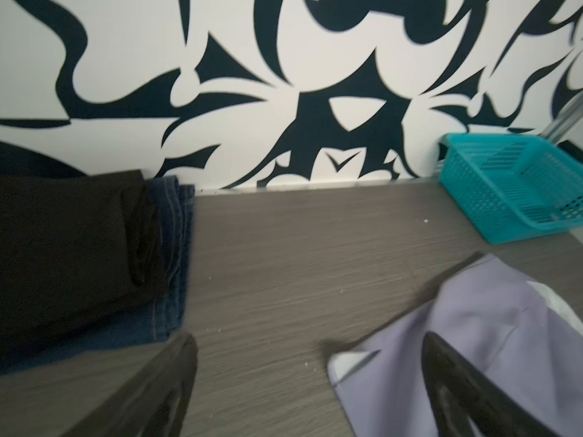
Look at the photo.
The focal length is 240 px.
The folded black skirt at (42, 245): how far in front of the fingers, along the direction the hand points? Answer in a sentence.
The remaining forward travel before the fingers are even with the folded black skirt at (42, 245) is 14.5 cm.

Relative to where the hand is now, is the folded black skirt at (42, 245) left or right? Answer in a sentence.
To reach the folded black skirt at (42, 245), the hand has to go left.

